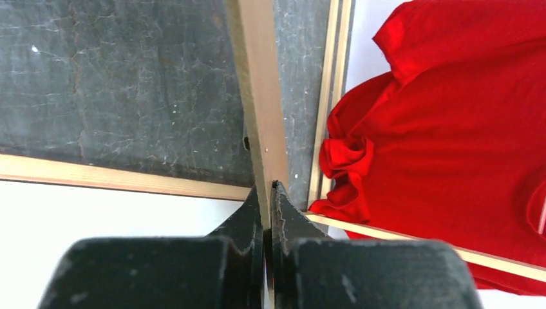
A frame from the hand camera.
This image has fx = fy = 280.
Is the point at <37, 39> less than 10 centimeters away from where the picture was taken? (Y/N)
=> N
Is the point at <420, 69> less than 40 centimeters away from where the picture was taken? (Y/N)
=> Y
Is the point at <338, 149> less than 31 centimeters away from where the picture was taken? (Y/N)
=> N
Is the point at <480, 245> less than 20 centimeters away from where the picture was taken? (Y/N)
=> N
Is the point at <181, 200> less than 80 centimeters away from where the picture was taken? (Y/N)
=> Y
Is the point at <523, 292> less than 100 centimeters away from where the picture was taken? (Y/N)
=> Y
